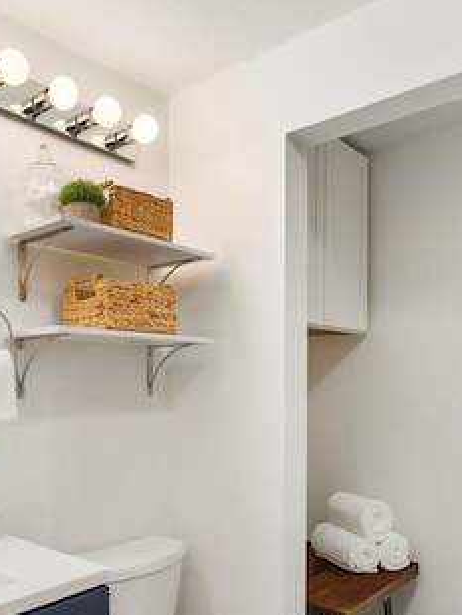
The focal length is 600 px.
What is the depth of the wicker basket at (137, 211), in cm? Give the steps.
Opposite edges: (103, 207), (173, 226)
Actual span: about 20.7 cm
Span in the image = sqrt((173 - 103)^2 + (226 - 207)^2) = 73 px
Depth = focal length * actual span / span in the image = 600 * 20.7 / 73 = 170.1 cm
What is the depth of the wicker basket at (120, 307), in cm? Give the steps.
Opposite edges: (62, 298), (178, 309)
Actual span: about 33.3 cm
Span in the image = sqrt((178 - 62)^2 + (309 - 298)^2) = 117 px
Depth = focal length * actual span / span in the image = 600 * 33.3 / 117 = 170.8 cm
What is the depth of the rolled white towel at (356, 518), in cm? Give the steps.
Opposite edges: (326, 507), (393, 523)
Actual span: about 26.9 cm
Span in the image = sqrt((393 - 326)^2 + (523 - 507)^2) = 69 px
Depth = focal length * actual span / span in the image = 600 * 26.9 / 69 = 233.9 cm
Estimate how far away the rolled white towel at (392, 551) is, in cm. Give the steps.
Opposite edges: (393, 531), (393, 572)
Actual span: about 16.0 cm
Span in the image = 572 - 531 = 41 px
Depth = focal length * actual span / span in the image = 600 * 16.0 / 41 = 234.1 cm
